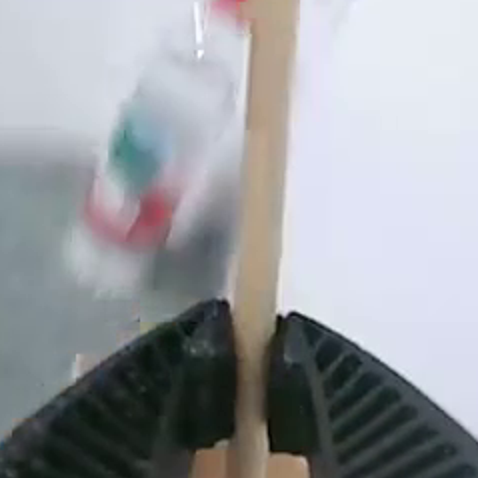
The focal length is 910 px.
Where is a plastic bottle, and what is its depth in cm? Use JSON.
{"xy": [183, 103], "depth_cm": 57.4}
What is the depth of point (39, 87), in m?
0.787
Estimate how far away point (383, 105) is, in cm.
57.2
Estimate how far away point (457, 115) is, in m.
0.540
